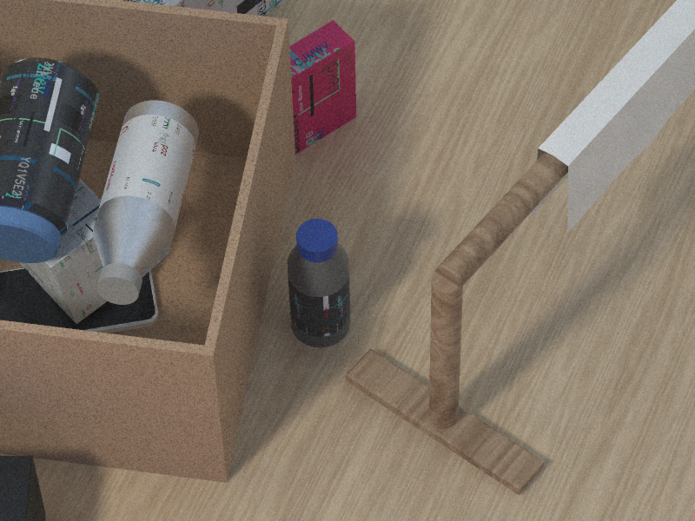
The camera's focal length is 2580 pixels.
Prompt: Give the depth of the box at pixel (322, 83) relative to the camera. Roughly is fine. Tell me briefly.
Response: Depth: 2.0 m.

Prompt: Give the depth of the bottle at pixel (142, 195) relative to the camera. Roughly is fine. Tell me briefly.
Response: Depth: 1.8 m.

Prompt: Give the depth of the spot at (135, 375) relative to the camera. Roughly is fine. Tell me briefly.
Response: Depth: 1.8 m.

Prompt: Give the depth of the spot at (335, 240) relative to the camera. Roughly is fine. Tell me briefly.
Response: Depth: 1.9 m.

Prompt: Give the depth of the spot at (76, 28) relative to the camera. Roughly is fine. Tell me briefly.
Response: Depth: 1.9 m.

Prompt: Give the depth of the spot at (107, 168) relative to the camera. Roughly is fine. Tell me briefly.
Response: Depth: 2.0 m.

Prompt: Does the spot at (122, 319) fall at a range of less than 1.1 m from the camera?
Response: No.

